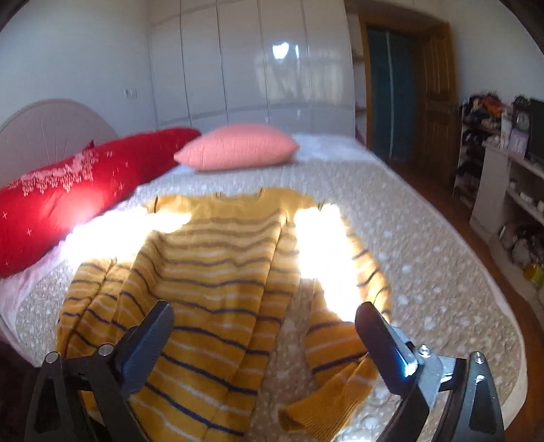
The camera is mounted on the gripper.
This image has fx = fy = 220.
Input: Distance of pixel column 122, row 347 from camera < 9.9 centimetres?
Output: yes
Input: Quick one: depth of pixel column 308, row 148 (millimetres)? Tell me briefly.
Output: From where the picture was taken, pixel column 308, row 148 is about 994 millimetres away.
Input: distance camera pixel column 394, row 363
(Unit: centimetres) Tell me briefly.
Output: Pixel column 394, row 363 sits 6.1 centimetres from the camera.
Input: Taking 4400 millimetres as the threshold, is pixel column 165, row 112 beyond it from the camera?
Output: no
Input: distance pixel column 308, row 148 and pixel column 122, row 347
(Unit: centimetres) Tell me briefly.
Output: The distance separating pixel column 308, row 148 and pixel column 122, row 347 is roughly 103.6 centimetres.
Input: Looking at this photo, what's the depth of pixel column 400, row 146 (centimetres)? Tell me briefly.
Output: The z-distance from the camera to pixel column 400, row 146 is 278.1 centimetres.
